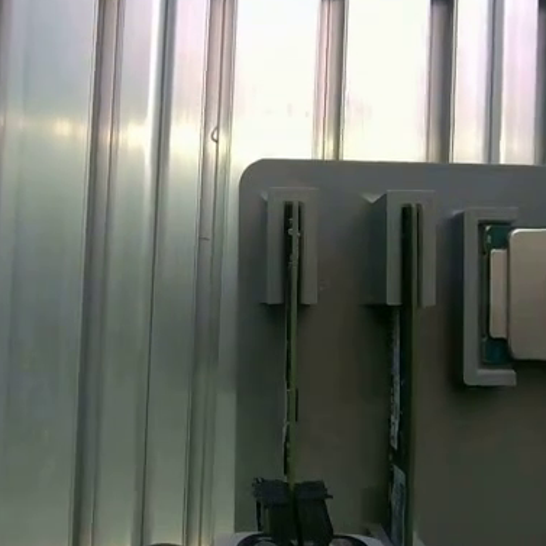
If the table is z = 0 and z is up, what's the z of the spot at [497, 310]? Its height is 1.9 centimeters.
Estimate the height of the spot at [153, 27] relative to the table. Its height is 0.0 centimeters.
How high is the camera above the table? The camera is at 20.1 centimeters.
